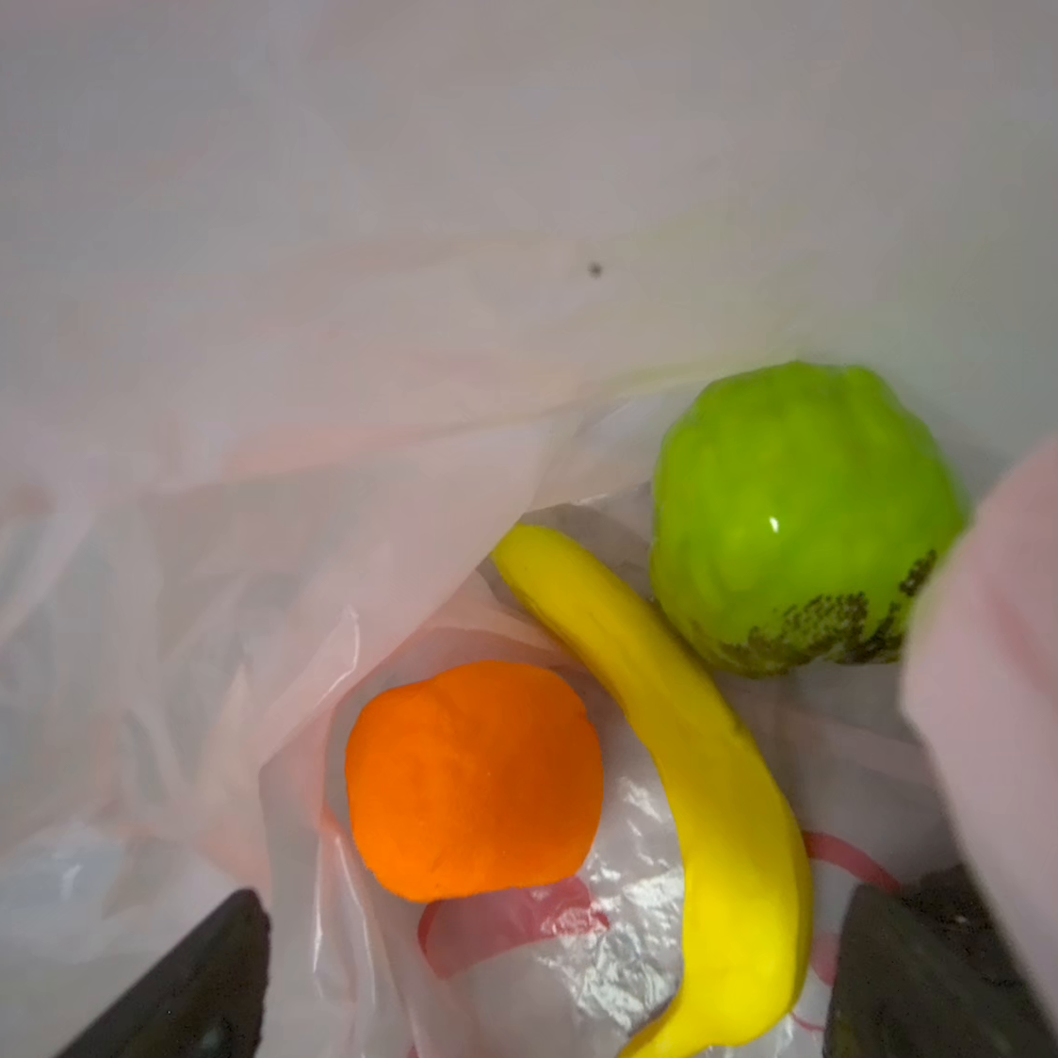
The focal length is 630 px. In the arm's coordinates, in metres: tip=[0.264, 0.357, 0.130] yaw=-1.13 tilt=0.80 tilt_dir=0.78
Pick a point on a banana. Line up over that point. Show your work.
Banana: pixel (704, 784)
Spot straight below the gripper: (665, 833)
Error right in the image ≈ 0.014 m
Error up in the image ≈ 0.014 m
Image right, in the arm's axes = (cos(yaw), sin(yaw)) = (cos(-1.13), sin(-1.13)) = (0.427, -0.904)
Image up, in the arm's axes = (-sin(yaw), cos(yaw)) = (0.904, 0.427)
Move = error right × image right + error up × image up = 0.014 × (0.427, -0.904) + 0.014 × (0.904, 0.427) = (0.019, -0.007) m
New position = tip + move = (0.264, 0.357) + (0.019, -0.007) = (0.283, 0.350) m
Length of the move = √(0.019² + (-0.007)²) = 0.02025 m
Already lined up (within 0.02 m)? 0.02025 ≥ 0.02, so no
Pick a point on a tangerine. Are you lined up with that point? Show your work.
Tangerine: pixel (473, 784)
Spot straight below the gripper: (665, 833)
Error right in the image ≈ -0.037 m
Error up in the image ≈ 0.016 m
Image right, in the arm's axes = (cos(yaw), sin(yaw)) = (cos(-1.13), sin(-1.13)) = (0.427, -0.904)
Image up, in the arm's axes = (-sin(yaw), cos(yaw)) = (0.904, 0.427)
Move = error right × image right + error up × image up = -0.037 × (0.427, -0.904) + 0.016 × (0.904, 0.427) = (-0.001, 0.040) m
New position = tip + move = (0.264, 0.357) + (-0.001, 0.040) = (0.263, 0.397) m
Length of the move = √((-0.001)² + 0.040²) = 0.040 m
Lined up (within 0.02 m)? 0.040 ≥ 0.02, so no
